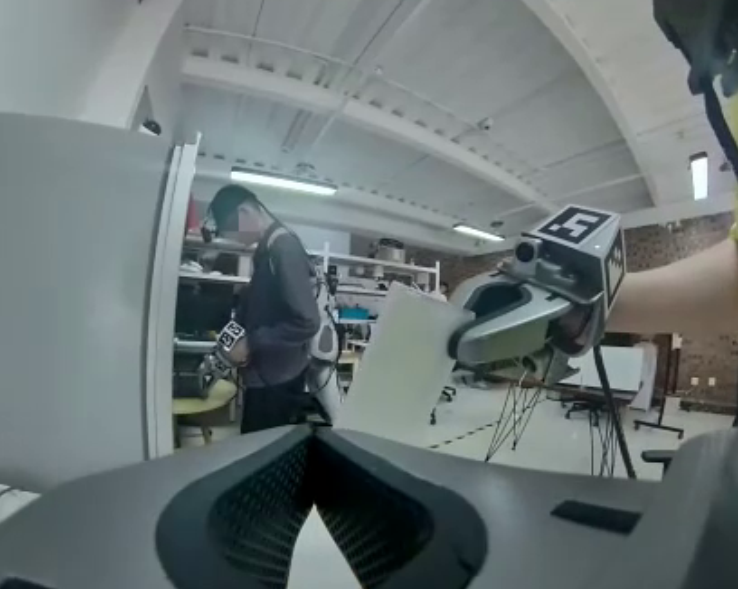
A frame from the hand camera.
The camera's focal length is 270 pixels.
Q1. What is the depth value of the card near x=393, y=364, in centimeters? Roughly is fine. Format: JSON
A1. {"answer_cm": 18}

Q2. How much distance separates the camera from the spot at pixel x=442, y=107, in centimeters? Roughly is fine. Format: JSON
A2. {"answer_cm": 204}

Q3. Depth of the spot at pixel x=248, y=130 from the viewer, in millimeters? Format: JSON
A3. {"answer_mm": 2291}

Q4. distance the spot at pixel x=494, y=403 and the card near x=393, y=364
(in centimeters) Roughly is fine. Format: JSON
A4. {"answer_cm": 385}

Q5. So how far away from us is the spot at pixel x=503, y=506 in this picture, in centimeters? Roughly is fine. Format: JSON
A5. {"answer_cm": 5}

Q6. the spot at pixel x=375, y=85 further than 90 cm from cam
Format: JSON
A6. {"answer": true}

